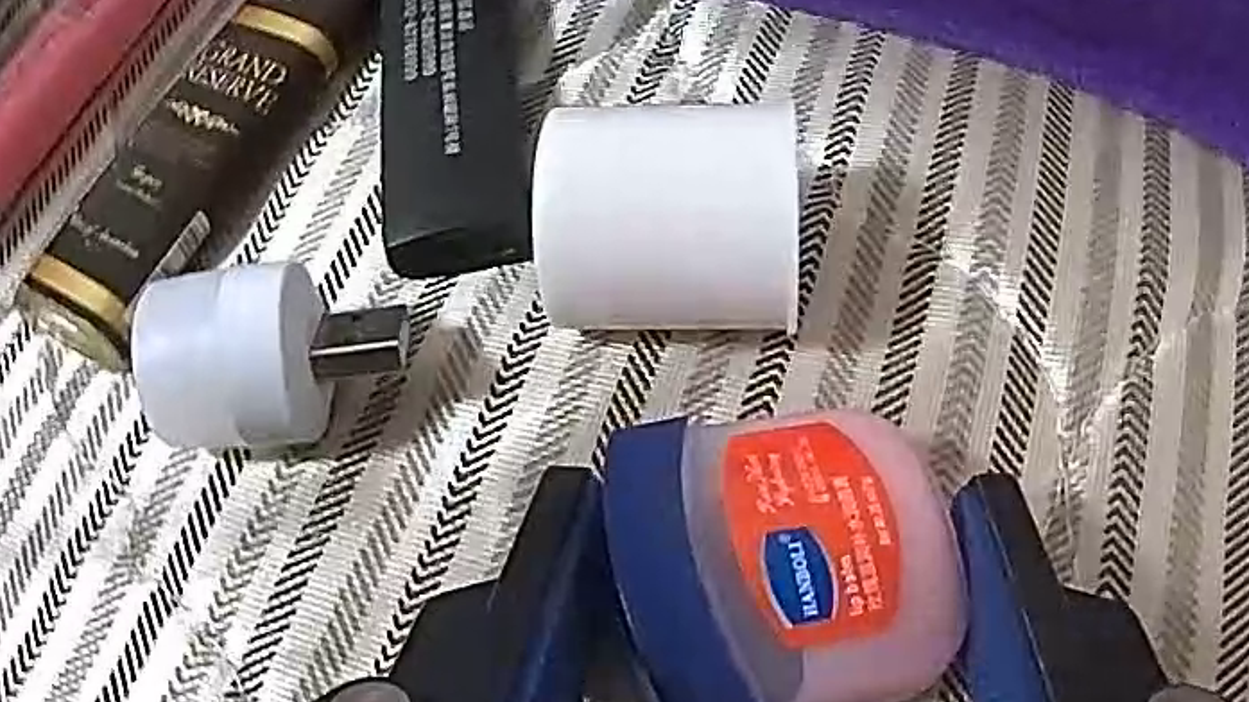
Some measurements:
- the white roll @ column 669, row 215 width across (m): 0.031
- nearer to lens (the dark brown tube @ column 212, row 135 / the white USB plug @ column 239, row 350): white USB plug
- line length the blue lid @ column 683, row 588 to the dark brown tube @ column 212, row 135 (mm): 105
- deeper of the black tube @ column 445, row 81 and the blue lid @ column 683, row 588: black tube
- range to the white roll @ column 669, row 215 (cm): 12.6
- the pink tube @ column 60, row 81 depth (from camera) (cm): 16.2
